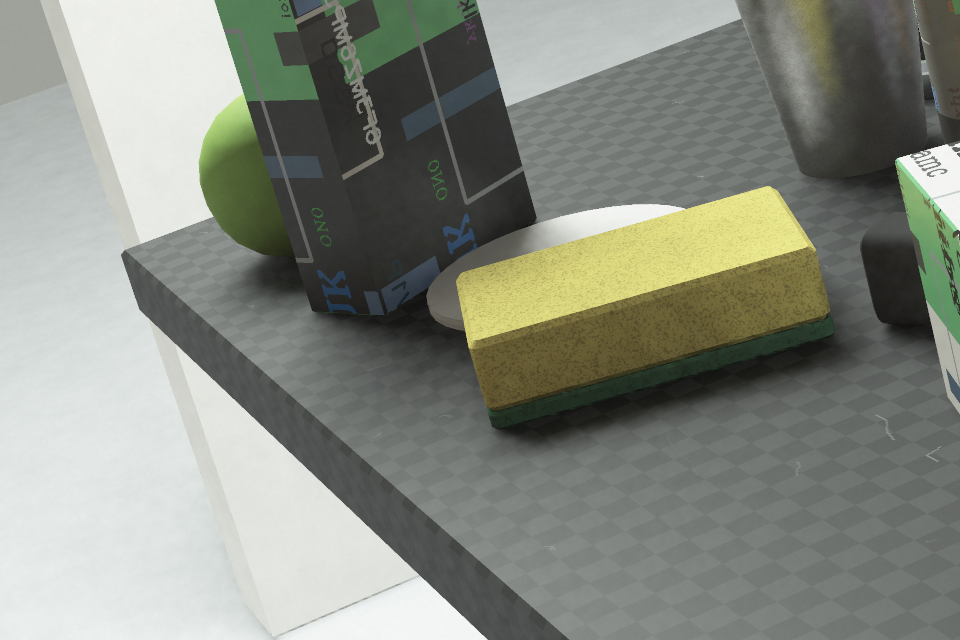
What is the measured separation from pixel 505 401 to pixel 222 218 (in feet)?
0.796

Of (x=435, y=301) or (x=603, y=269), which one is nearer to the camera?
(x=603, y=269)

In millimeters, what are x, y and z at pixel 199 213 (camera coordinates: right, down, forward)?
(-265, -100, 2369)

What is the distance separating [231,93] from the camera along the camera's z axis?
2.354 metres

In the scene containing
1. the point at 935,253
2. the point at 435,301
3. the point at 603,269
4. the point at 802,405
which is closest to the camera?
the point at 935,253

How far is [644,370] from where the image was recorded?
775 millimetres

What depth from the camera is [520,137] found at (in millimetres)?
1075

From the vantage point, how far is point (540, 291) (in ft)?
2.607

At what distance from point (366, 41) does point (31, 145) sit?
3988mm

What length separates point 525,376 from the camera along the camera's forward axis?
772 millimetres

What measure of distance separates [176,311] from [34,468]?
2.192 m

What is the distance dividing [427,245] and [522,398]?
0.158 meters

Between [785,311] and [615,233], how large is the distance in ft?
0.260

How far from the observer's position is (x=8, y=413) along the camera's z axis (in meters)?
3.364

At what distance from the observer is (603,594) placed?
0.655 m

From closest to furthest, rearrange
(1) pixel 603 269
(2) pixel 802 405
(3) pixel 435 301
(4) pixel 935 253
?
(4) pixel 935 253
(2) pixel 802 405
(1) pixel 603 269
(3) pixel 435 301

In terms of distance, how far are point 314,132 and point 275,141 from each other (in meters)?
0.022

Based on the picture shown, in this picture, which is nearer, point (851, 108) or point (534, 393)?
point (534, 393)

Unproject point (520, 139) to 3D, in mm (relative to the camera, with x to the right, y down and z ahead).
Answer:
(17, -77, 1073)

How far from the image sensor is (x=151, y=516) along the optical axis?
2888 millimetres

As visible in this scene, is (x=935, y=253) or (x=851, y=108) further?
(x=851, y=108)

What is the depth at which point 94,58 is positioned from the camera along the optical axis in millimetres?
2299

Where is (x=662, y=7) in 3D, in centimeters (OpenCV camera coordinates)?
(32.4, -55.5, 446.2)
